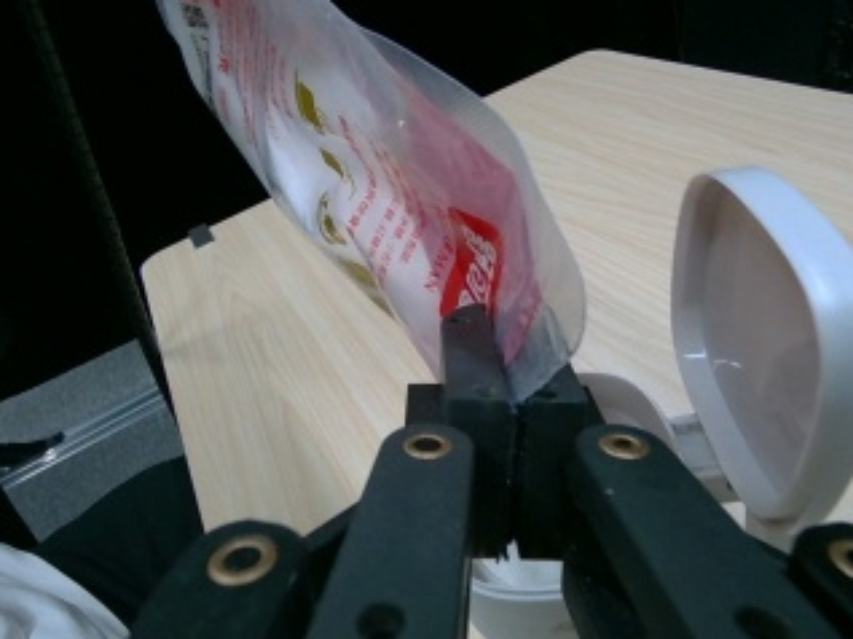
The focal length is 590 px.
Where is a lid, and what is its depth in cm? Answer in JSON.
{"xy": [806, 291], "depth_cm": 10.7}
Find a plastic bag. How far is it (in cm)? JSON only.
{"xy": [387, 159], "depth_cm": 13.5}
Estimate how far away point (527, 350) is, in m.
0.091
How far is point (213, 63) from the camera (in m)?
0.160
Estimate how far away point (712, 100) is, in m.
0.546
